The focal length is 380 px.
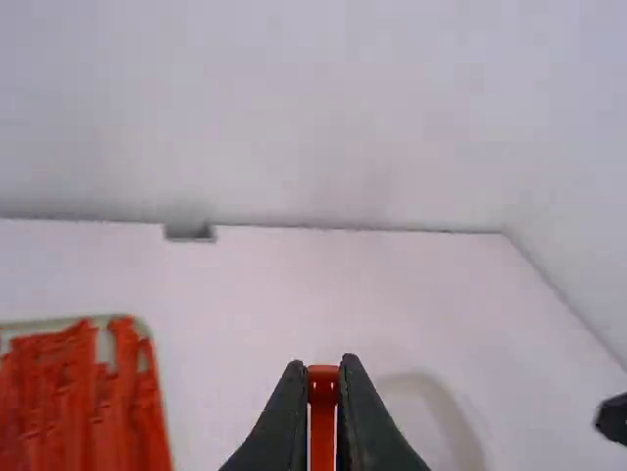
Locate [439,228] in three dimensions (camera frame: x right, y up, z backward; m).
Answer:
(0.260, 0.025, -0.847)

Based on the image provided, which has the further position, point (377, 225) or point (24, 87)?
point (377, 225)

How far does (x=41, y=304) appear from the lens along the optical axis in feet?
1.137

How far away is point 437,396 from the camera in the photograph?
1.499ft

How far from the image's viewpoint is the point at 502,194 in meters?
0.855

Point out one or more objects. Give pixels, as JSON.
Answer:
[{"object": "tie", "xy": [322, 413]}]

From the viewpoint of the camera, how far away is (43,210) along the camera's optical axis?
1.377ft

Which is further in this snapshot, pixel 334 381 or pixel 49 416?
pixel 49 416

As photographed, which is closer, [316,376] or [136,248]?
[316,376]

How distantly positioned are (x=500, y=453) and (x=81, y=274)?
52.9 centimetres

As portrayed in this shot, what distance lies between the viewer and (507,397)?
55.3cm

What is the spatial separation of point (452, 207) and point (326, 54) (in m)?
0.480

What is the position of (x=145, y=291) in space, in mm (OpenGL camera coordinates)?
(-188, -56, -405)

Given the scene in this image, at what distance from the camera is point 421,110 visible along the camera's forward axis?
1.812 ft

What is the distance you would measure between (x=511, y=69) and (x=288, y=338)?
506 mm

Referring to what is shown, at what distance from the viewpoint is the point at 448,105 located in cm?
56.8

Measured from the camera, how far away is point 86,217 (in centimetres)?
44.9

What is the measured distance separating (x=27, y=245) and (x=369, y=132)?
428 millimetres
